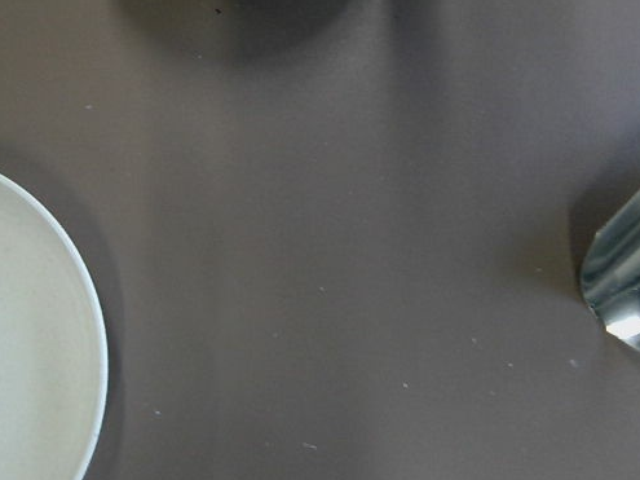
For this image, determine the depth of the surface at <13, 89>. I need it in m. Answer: 0.295 m
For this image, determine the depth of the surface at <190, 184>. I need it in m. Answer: 0.289 m
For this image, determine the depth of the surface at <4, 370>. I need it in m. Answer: 0.281 m
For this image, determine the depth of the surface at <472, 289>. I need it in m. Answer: 0.282 m
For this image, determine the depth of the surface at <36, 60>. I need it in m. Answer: 0.295 m
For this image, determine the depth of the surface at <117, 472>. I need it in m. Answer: 0.281 m
